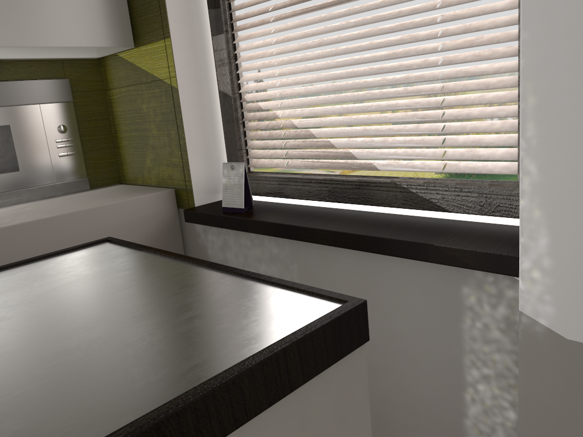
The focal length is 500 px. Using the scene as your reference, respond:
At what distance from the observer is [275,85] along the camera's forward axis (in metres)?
1.75

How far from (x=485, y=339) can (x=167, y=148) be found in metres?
1.34

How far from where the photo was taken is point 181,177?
6.39 feet

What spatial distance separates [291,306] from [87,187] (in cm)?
181

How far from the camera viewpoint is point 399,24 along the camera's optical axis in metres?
1.39

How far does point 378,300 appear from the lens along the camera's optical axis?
1.41m

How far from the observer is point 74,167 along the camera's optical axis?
2.13 metres

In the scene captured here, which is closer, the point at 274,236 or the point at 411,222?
the point at 411,222

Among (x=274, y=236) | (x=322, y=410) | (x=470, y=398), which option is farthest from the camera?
(x=274, y=236)

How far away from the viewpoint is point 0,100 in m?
1.91

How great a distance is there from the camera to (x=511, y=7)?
1.17m

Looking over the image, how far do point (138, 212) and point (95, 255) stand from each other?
0.96 m

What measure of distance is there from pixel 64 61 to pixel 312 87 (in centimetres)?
111

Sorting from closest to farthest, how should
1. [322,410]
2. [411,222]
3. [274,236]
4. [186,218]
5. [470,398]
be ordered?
[322,410], [470,398], [411,222], [274,236], [186,218]

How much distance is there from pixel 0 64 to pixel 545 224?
1.95 metres

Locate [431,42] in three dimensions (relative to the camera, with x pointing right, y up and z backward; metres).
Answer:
(2.79, 3.50, -10.05)

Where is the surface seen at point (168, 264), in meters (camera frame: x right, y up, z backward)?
(-0.20, -0.08, -0.84)

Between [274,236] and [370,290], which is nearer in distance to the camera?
[370,290]

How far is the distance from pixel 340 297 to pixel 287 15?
1291mm

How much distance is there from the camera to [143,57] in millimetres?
1941

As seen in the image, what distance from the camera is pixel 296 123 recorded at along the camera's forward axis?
1.73 meters

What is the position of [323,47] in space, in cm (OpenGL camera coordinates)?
(63, 333, -984)

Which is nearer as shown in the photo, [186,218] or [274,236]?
[274,236]
